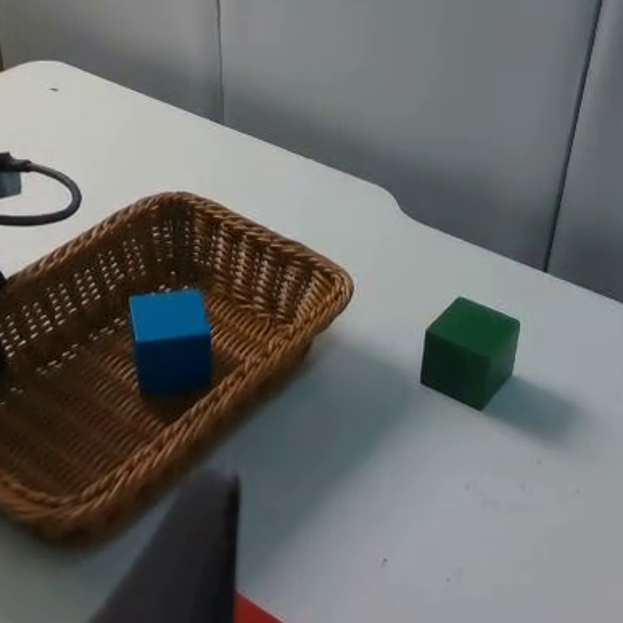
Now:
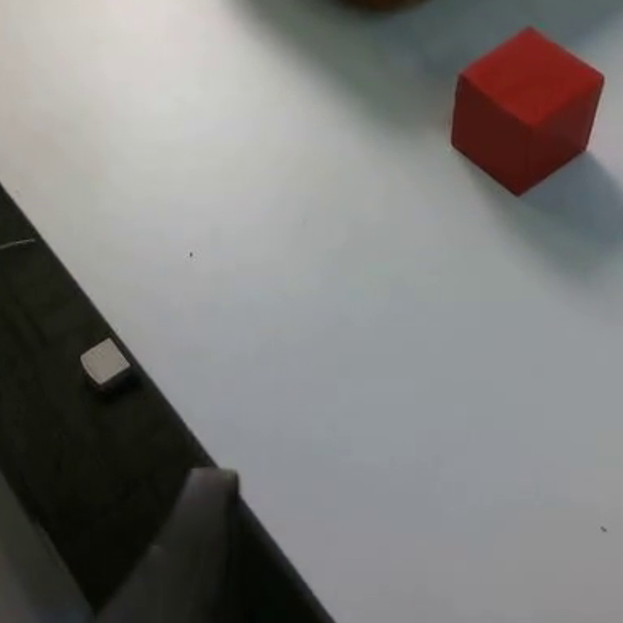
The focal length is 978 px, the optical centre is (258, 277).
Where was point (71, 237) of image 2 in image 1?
out of view
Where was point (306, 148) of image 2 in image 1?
out of view
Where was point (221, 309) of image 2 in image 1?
out of view
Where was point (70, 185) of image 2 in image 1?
out of view
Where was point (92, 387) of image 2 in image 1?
out of view
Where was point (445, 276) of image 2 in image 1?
out of view
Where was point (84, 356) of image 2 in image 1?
out of view
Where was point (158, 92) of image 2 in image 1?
out of view
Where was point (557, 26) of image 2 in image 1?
[248, 546]
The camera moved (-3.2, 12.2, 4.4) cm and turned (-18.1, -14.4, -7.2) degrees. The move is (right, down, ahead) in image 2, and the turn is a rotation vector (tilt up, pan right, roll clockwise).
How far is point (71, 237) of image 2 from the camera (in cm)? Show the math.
In image 1: out of view, so can't triangulate
Estimated depth ≈ 49.8 cm
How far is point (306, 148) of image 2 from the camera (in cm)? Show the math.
In image 1: out of view, so can't triangulate
Estimated depth ≈ 51.9 cm
